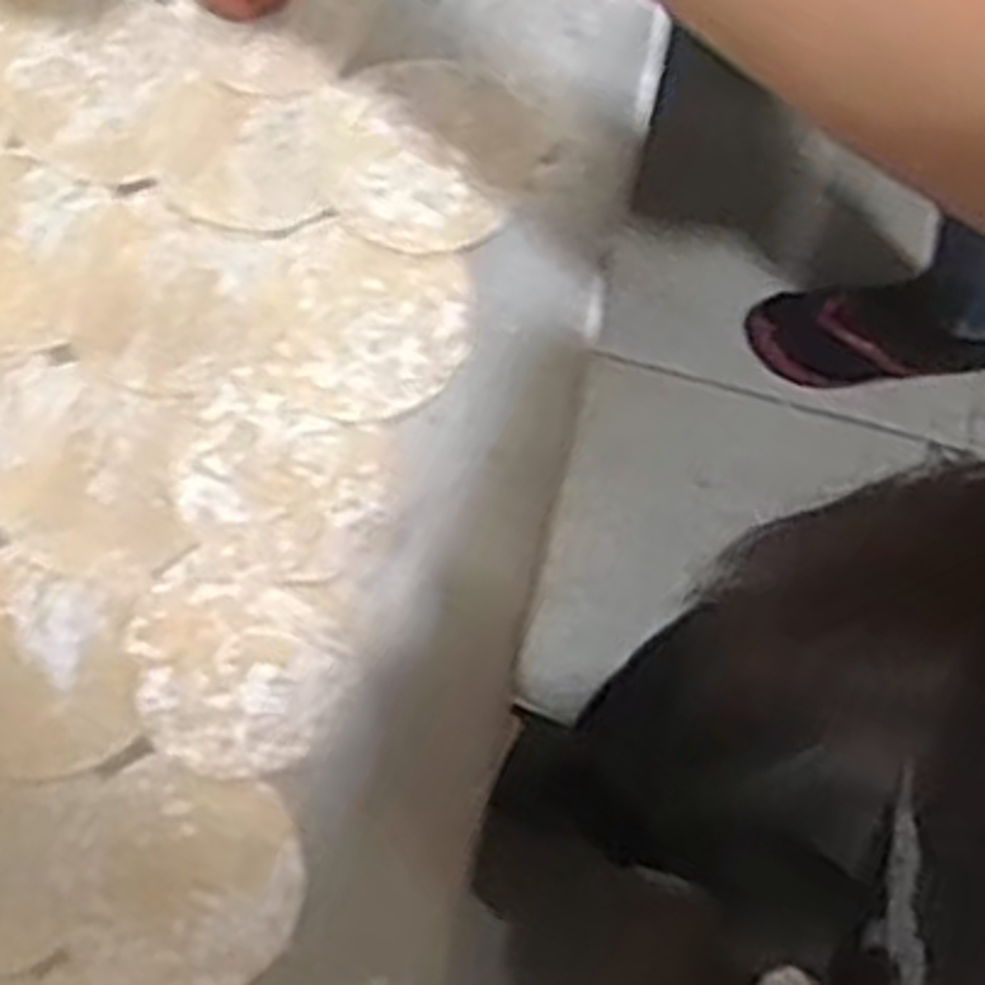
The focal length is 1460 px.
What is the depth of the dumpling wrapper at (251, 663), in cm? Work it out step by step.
Edge pixels: (230, 556), (230, 778)
Physical size ≈ 8.0 cm
Size in the image = 778 − 556 = 222 px
Distance = focal length × physical size / size in the image = 1460 × 8.0 / 222 = 52.6 cm
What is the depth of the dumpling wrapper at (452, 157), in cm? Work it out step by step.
Edge pixels: (327, 151), (554, 151)
Physical size ≈ 9.1 cm
Size in the image = 554 − 327 = 227 px
Distance = focal length × physical size / size in the image = 1460 × 9.1 / 227 = 58.5 cm
